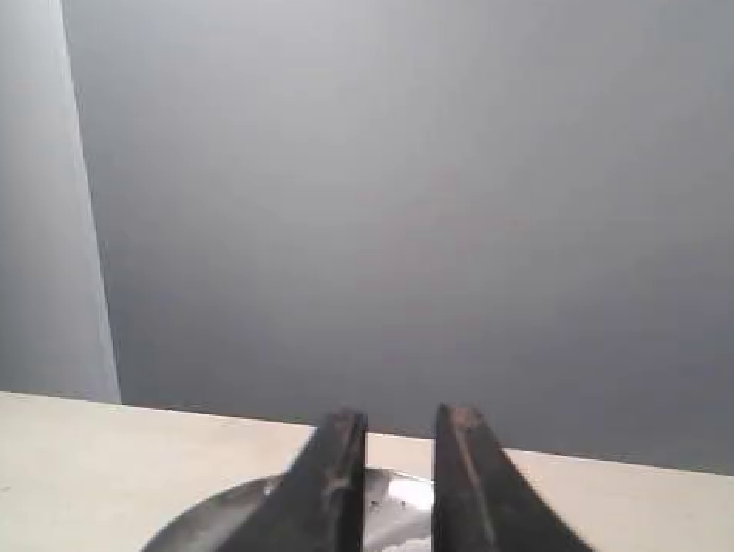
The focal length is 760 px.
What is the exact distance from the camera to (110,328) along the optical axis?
127.4 cm

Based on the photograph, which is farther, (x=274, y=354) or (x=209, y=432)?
(x=274, y=354)

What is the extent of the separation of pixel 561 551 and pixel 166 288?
45.99 inches

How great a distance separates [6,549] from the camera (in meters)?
0.63

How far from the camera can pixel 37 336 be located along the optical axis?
1335 mm

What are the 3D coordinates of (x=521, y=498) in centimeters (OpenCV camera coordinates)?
(1.8, 2.6, 8.8)

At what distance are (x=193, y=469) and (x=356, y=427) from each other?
26.54 inches

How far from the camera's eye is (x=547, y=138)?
86.4cm

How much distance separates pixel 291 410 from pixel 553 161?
54.7 centimetres

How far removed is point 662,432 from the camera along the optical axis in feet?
2.95

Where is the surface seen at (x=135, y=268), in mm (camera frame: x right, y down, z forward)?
(-361, -13, 1214)

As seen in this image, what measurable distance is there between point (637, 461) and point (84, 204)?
2.893 ft

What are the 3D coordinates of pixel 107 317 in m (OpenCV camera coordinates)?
(-0.417, 0.067, 1.257)

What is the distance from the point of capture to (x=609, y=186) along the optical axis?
84.8 cm

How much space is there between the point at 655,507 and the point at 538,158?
16.61 inches

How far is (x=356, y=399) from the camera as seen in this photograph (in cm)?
109.3

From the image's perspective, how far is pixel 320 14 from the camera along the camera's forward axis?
94.1 cm

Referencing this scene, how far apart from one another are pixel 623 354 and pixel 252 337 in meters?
0.54

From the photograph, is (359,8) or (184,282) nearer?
(359,8)

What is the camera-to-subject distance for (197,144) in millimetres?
1088
